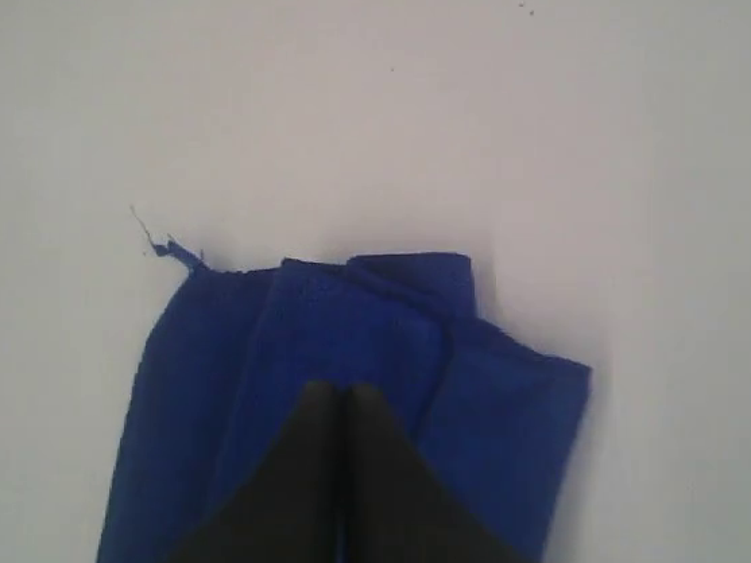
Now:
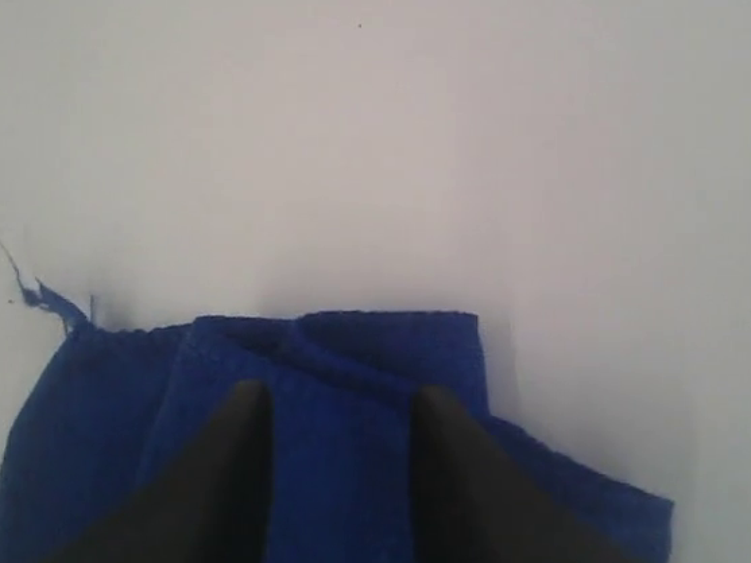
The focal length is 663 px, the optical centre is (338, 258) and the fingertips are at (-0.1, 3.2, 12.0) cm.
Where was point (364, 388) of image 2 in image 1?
[395, 295]
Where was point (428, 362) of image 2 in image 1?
[435, 282]
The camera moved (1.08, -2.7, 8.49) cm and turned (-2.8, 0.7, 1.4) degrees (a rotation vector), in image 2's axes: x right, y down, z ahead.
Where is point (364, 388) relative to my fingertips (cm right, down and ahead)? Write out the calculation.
Match in image 1: (395, 295)
Lens distortion: small
Corrected for the turn = (395, 295) rotated by (2.8, -0.7, -1.4) degrees = (387, 261)
Disparity in y = 261 - 388 = -127 px
Pixels from centre = 261 - 258 = 3 px
Depth = (focal length × move down - pixels from centre × move ahead) / disparity = (663 × (-2.7) - 3 × 8.49) / (-127) = (-1790.1 - 25.47) / (-127) = -1815.57 / (-127) = 14.3 cm
Right of the camera = (x - centre x) × depth / focal length = (364 - 338) × 14.3 / 663 = 0.6 cm
Down from the camera = (y - centre y) × depth / focal length = (388 - 258) × 14.3 / 663 = 2.8 cm
Offset = (right, down, depth) - fingertips = (0.6, 2.8, 14.3) - (-0.1, 3.2, 12.0) = (0.7, -0.4, 2.3) cm
Between the fingers? no
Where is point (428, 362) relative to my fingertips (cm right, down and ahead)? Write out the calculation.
Match in image 1: (435, 282)
Lens distortion: small
Corrected for the turn = (435, 282) rotated by (2.8, -0.7, -1.4) degrees = (427, 247)
Disparity in y = 247 - 362 = -115 px
Pixels from centre = 247 - 258 = -11 px
Depth = (focal length × move down - pixels from centre × move ahead) / disparity = (663 × (-2.7) - (-11) × 8.49) / (-115) = (-1790.1 - (-93.39)) / (-115) = -1696.71 / (-115) = 14.8 cm
Right of the camera = (x - centre x) × depth / focal length = (428 - 338) × 14.8 / 663 = 2.0 cm
Down from the camera = (y - centre y) × depth / focal length = (362 - 258) × 14.8 / 663 = 2.3 cm
Offset = (right, down, depth) - fingertips = (2.0, 2.3, 14.8) - (-0.1, 3.2, 12.0) = (2.1, -0.9, 2.8) cm
Between the fingers? no
